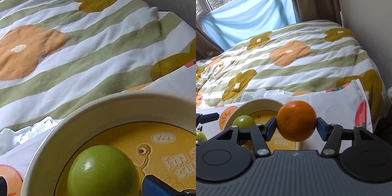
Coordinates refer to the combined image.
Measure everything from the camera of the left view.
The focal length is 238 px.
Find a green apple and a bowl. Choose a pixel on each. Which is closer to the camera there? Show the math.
Green apple: at (103, 180), depth ≈ 15.3 cm
Bowl: at (142, 102), depth ≈ 22.5 cm
Depths: 15.3 < 22.5
Answer: green apple
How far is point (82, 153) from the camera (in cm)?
17.0
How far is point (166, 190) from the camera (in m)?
0.110
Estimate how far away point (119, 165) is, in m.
0.156
